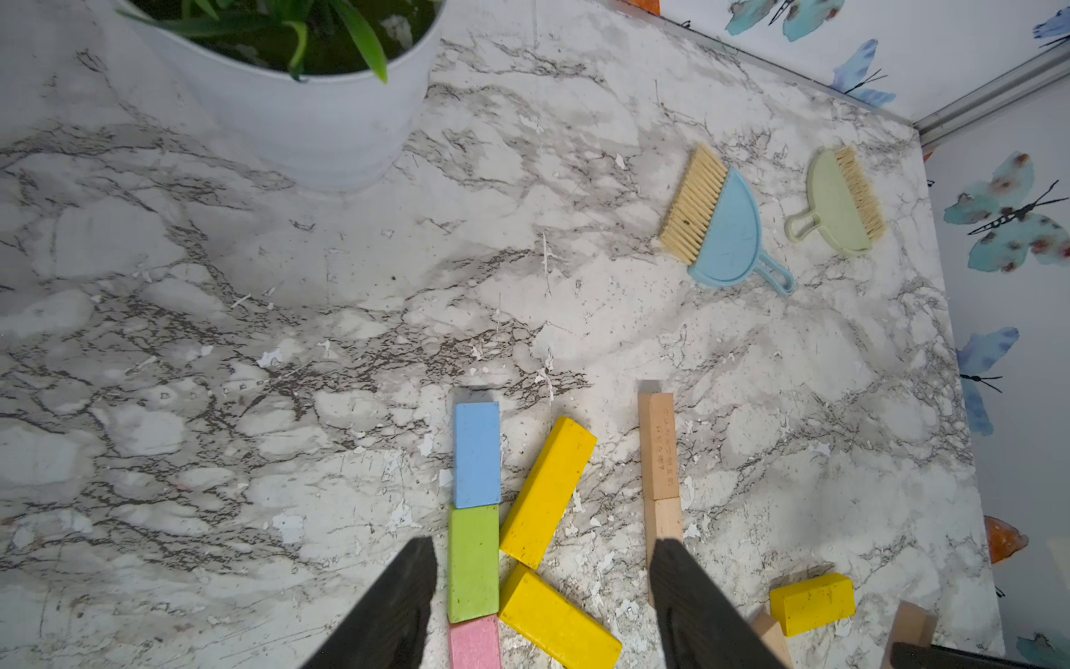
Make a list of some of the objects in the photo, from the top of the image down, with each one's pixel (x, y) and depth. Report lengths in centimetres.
- white plant pot: [344, 132], 16.7 cm
- light green brush: [845, 209], 42.4 cm
- blue brush: [713, 224], 34.9 cm
- wooden block: [657, 423], 29.0 cm
- blue block: [477, 479], 23.6 cm
- wooden block: [663, 518], 28.3 cm
- yellow block: [530, 524], 24.4 cm
- green block: [473, 571], 22.8 cm
- yellow block: [806, 606], 32.2 cm
- yellow block: [531, 607], 23.8 cm
- wooden block: [767, 628], 30.8 cm

